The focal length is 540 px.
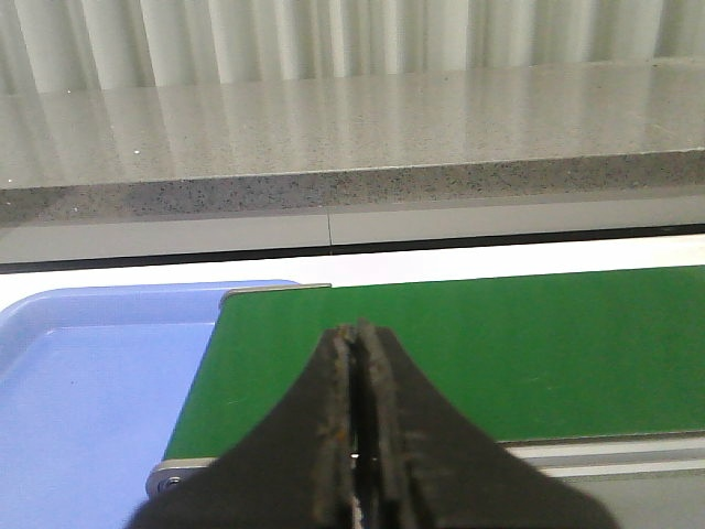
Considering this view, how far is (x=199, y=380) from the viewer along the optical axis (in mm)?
304

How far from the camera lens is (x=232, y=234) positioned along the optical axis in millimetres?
570

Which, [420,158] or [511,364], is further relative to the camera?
[420,158]

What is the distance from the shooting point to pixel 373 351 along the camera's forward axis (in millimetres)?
98

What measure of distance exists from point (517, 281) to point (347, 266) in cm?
20.8

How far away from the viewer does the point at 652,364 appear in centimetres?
28.9

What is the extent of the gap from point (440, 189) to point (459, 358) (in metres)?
0.268

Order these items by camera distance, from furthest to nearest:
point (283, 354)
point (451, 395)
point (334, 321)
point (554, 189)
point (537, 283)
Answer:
point (554, 189)
point (537, 283)
point (334, 321)
point (283, 354)
point (451, 395)

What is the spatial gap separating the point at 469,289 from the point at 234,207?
281 mm

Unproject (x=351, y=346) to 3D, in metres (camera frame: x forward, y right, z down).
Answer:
(0.107, 0.000, 0.021)

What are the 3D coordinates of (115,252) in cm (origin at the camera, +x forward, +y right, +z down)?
(57.7, -25.3, 1.4)

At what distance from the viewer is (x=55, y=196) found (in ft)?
1.774

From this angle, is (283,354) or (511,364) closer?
(511,364)

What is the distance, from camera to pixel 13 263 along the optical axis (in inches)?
22.72

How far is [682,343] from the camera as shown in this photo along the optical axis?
303 millimetres

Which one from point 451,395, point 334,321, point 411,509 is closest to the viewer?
point 411,509

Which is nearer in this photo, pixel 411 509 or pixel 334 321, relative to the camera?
pixel 411 509

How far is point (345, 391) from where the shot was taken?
8.3cm

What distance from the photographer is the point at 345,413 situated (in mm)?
77

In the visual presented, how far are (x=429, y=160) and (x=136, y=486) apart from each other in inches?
14.83

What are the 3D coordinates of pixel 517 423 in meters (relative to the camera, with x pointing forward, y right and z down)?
(0.259, 0.078, 0.087)

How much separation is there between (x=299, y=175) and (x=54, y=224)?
10.13 inches

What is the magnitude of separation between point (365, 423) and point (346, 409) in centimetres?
1.5
